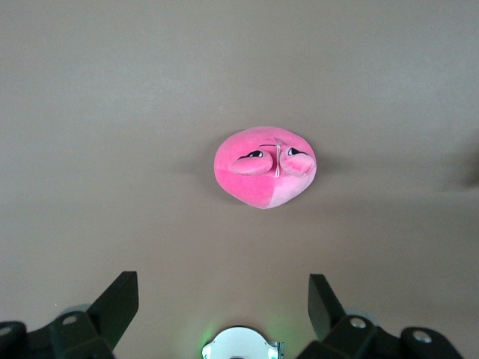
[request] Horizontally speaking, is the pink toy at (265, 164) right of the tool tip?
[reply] Yes.
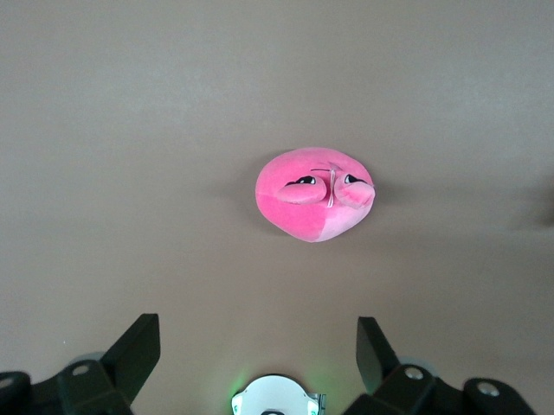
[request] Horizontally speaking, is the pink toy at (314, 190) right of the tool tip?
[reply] Yes.
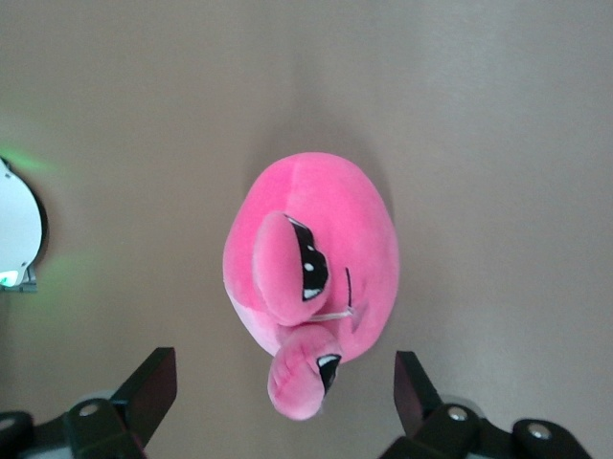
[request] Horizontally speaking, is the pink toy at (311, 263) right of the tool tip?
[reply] Yes.
